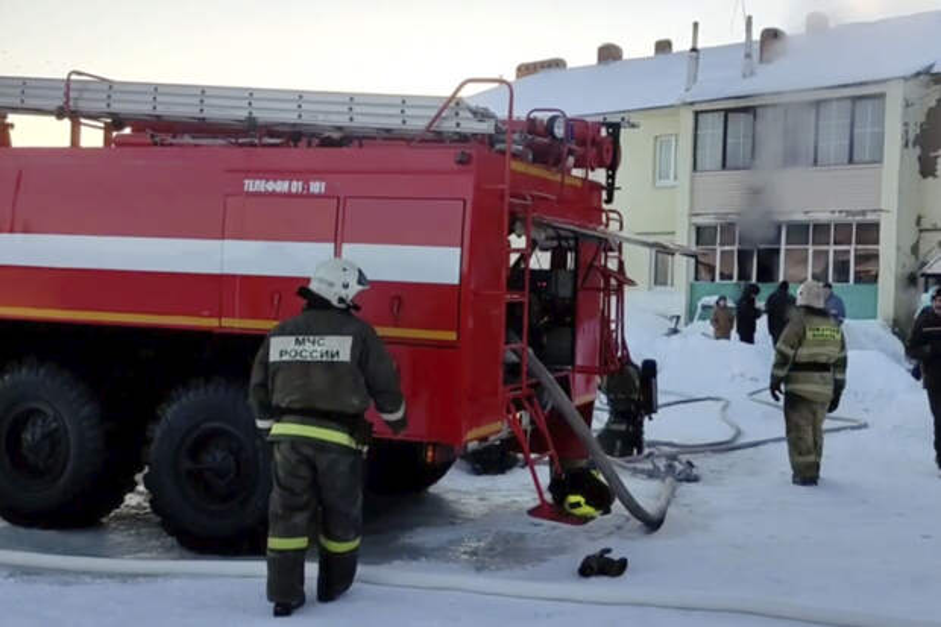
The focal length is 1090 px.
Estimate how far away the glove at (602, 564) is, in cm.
553.5
